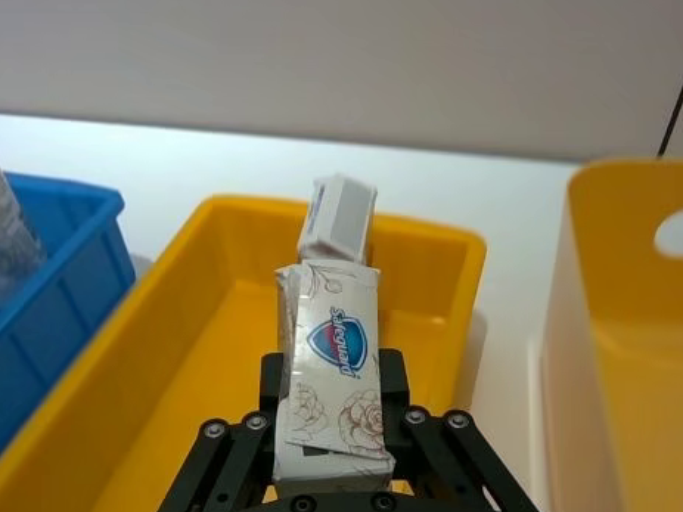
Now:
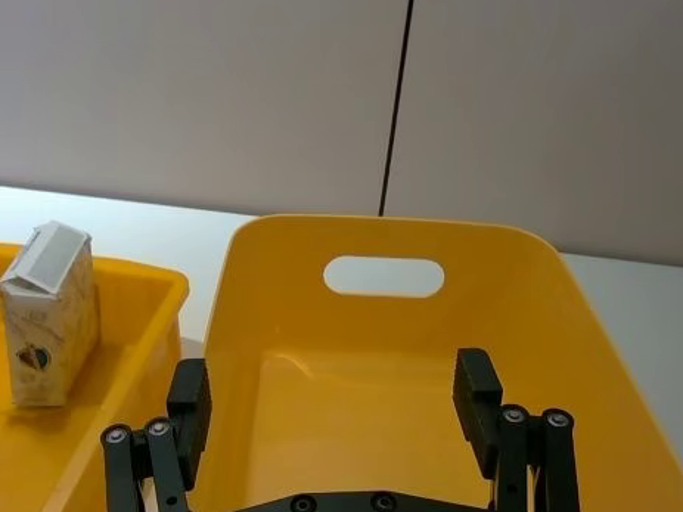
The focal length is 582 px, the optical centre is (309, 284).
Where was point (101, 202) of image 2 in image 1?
[330, 148]
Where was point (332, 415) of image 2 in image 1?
[660, 407]
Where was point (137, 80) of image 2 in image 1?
[388, 3]
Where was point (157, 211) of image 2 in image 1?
[393, 156]
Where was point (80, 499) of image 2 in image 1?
hidden
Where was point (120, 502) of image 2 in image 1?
on the gripper
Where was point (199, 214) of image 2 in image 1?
[442, 158]
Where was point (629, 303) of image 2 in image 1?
out of view
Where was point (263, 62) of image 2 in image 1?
out of view
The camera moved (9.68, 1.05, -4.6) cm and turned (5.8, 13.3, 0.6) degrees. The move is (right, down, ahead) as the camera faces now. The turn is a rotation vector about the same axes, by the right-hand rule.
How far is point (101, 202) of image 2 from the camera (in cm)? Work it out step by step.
Same point in image 1: (330, 148)
Lens distortion: small
With the camera's turn undone = (330, 148) rotated by (-5.8, -13.3, -0.6) degrees = (193, 208)
Parallax in x = 193 − 101 = 92 px
Pixels from centre = 193 − 309 = -116 px
Depth = (focal length × move right − pixels from centre × move ahead) / parallax = (582 × 9.68 − (-116) × (-4.6)) / 92 = (5633.76 − 533.6) / 92 = 5100.16 / 92 = 55.4 cm
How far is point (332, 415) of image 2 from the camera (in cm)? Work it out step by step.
Same point in image 1: (660, 407)
Lens distortion: small
With the camera's turn undone = (660, 407) rotated by (-5.8, -13.3, -0.6) degrees = (503, 451)
Parallax in x = 503 − 332 = 171 px
Pixels from centre = 503 − 309 = 194 px
Depth = (focal length × move right − pixels from centre × move ahead) / parallax = (582 × 9.68 − 194 × (-4.6)) / 171 = (5633.76 − (-892.4)) / 171 = 6526.16 / 171 = 38.2 cm
